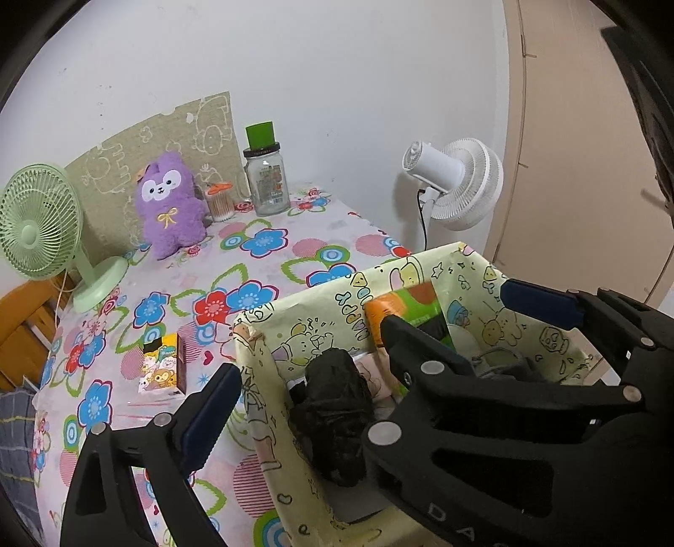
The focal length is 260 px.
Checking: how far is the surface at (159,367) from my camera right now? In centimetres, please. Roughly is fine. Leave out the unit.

21

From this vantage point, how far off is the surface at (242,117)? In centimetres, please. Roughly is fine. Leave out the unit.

45

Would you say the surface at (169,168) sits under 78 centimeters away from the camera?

Yes.

